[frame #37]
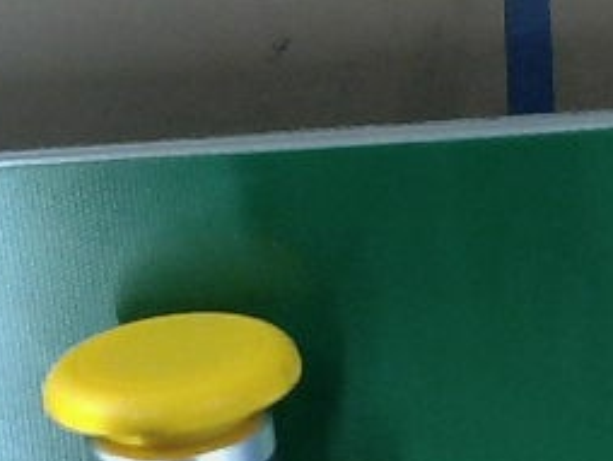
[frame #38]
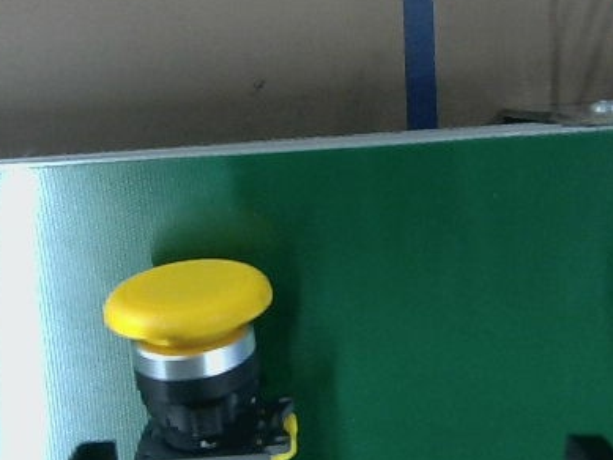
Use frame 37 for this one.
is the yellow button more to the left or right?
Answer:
left
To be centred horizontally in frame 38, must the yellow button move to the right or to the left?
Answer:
right
